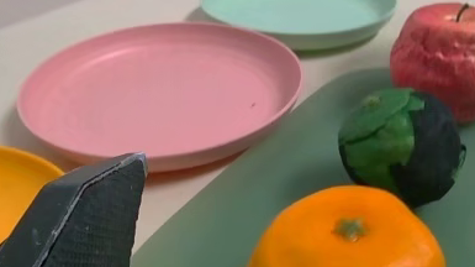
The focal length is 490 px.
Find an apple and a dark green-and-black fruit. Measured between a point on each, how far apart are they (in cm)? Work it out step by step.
Apple: at (450, 55), depth ~ 28.1 cm
Dark green-and-black fruit: at (401, 147), depth ~ 21.3 cm
Offset in the image plane ~ 6.9 cm
Depth offset = 28.1 - 21.3 = 6.8 cm
Distance = sqrt(offset in the image plane**2 + depth offset**2) = sqrt(6.9**2 + 6.8**2) = 9.7 cm
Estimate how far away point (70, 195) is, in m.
0.072
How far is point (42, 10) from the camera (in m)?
0.528
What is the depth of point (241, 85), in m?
0.362
